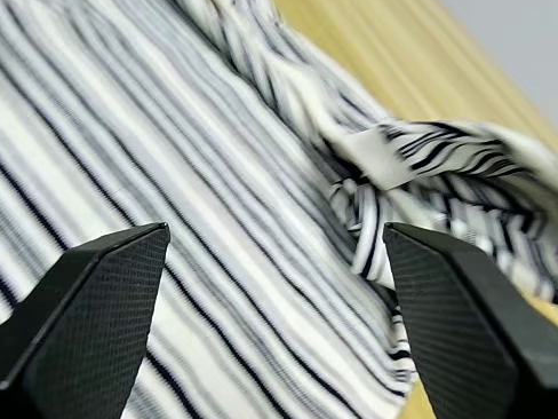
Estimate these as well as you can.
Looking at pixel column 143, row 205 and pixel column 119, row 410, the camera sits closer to pixel column 119, row 410.
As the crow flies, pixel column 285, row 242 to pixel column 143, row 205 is 7.6 cm.
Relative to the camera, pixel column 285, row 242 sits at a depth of 19.3 cm.
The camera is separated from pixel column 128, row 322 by 7.9 cm.
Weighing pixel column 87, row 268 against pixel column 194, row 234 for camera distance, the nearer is pixel column 87, row 268.
